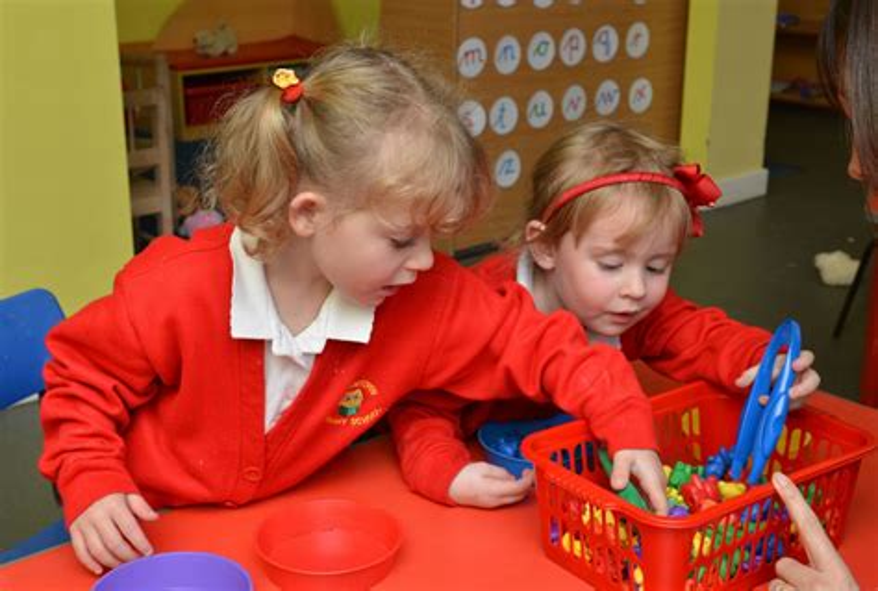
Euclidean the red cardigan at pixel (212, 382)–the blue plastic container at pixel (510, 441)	0.27 m
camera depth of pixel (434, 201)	1.36 m
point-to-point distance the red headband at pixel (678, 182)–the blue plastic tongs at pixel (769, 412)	0.26 m
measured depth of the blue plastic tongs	1.39 m
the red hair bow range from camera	1.55 m
